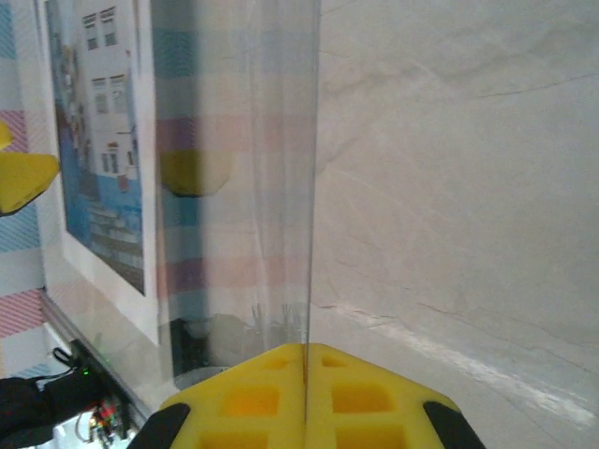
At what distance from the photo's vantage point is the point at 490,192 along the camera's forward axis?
0.15 metres

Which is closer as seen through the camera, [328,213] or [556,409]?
[556,409]

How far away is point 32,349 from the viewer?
2.510ft

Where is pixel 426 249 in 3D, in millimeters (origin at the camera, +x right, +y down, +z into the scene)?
(62, 11, 174)

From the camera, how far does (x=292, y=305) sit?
0.24 meters

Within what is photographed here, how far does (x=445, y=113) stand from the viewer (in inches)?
6.25

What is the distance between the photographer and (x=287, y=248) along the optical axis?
238 mm

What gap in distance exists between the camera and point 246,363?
7.9 cm

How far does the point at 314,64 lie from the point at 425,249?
0.378 feet

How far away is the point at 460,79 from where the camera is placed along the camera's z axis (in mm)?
153

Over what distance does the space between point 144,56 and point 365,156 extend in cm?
23.8

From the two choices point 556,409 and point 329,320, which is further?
point 329,320

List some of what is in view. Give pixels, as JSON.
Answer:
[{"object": "clear pane", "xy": [234, 187]}]

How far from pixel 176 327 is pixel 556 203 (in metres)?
0.32

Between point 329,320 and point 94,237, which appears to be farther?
point 94,237

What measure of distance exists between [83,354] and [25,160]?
0.38 metres

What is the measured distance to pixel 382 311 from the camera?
0.20 m

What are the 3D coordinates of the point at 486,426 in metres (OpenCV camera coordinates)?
(0.088, 0.092, 0.168)
